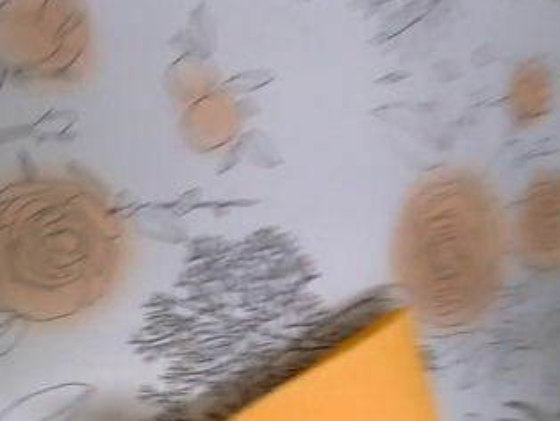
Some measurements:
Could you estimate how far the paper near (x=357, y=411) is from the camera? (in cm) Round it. Approx. 17 cm
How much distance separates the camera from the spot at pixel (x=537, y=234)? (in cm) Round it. Approx. 21 cm
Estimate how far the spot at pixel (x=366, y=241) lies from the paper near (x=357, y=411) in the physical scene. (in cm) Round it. Approx. 4 cm
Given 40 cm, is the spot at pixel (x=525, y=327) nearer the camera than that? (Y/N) Y
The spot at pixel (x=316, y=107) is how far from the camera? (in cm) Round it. Approx. 16 cm
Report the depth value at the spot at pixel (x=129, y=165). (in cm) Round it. Approx. 13 cm
